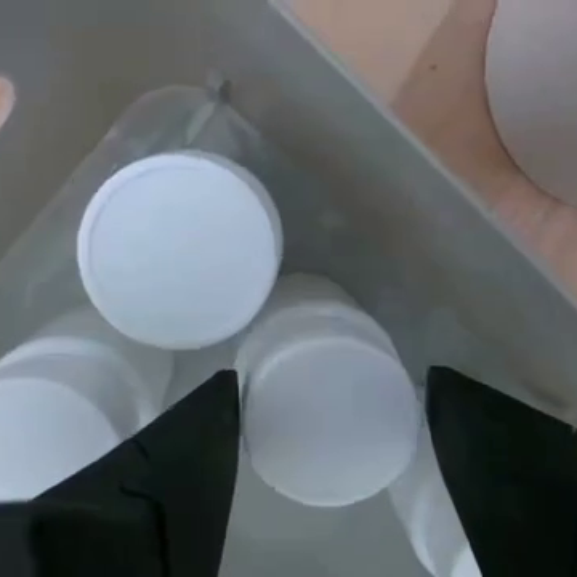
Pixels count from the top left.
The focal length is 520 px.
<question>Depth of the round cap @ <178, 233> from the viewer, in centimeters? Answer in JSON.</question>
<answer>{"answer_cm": 9.2}</answer>
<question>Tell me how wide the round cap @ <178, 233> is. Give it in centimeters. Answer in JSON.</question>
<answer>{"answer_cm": 3.6}</answer>
